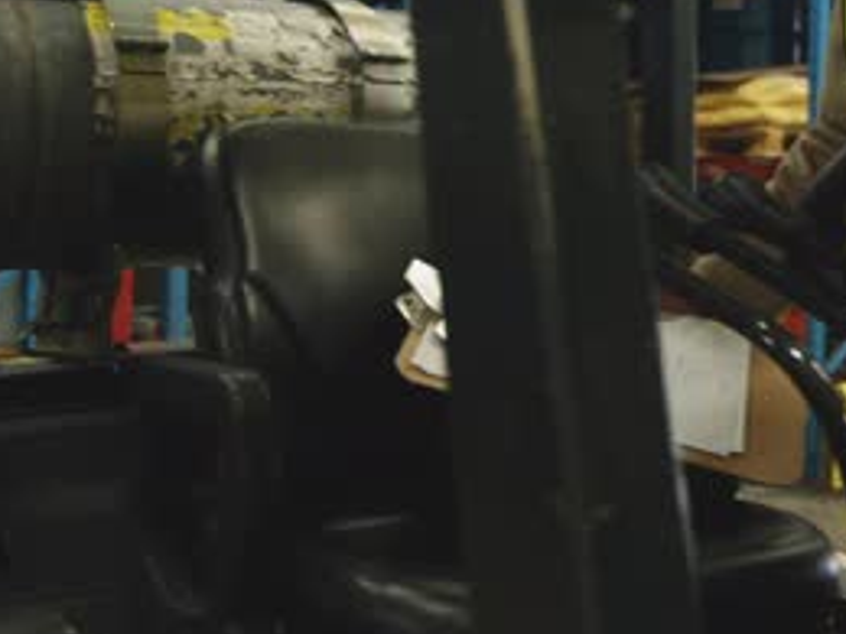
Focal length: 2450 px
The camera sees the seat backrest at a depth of 2.38 m.
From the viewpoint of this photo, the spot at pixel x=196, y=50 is 2.45 m away.
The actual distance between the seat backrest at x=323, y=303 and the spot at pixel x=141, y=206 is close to 0.22 m.
